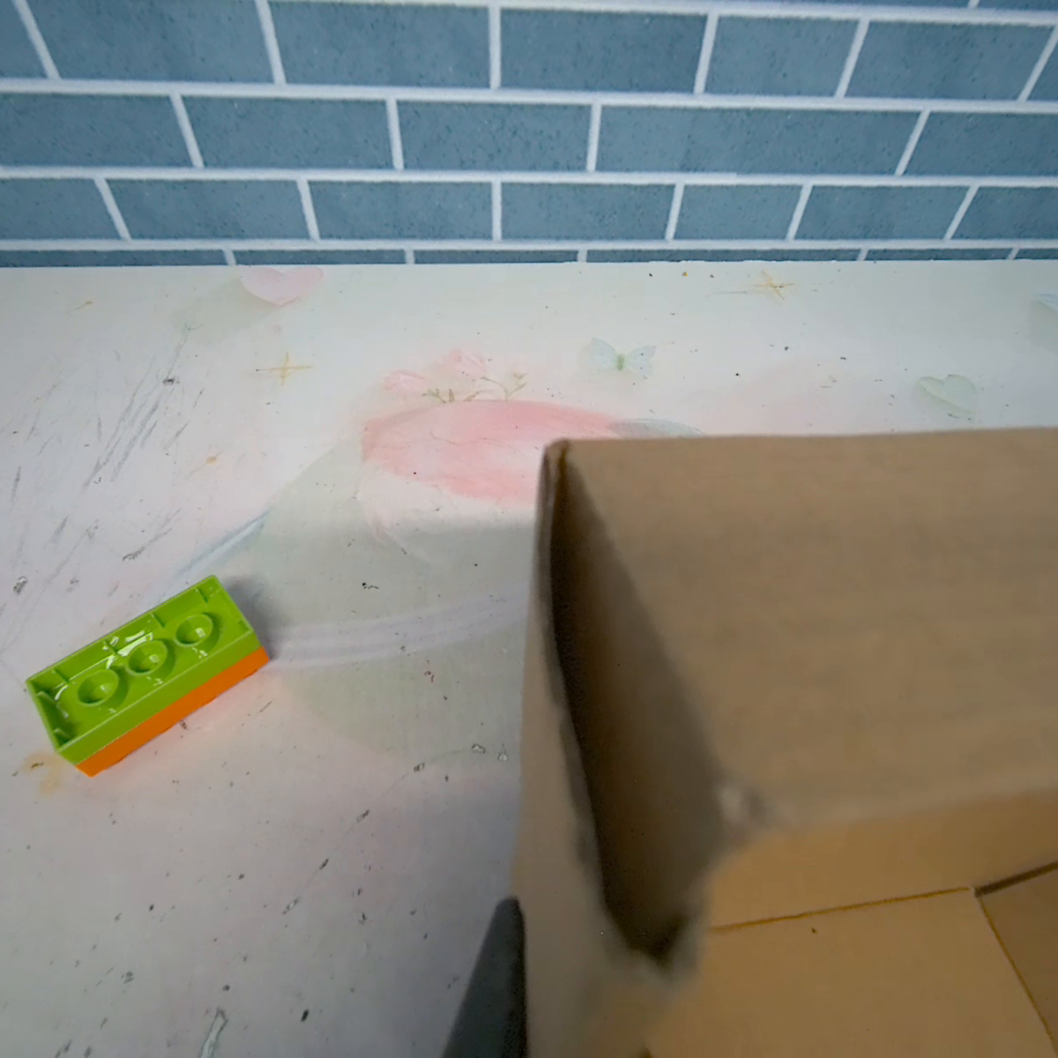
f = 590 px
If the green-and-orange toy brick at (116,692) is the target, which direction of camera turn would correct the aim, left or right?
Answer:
left
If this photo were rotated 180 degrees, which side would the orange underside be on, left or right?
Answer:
right
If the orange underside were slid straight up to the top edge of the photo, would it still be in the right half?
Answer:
no
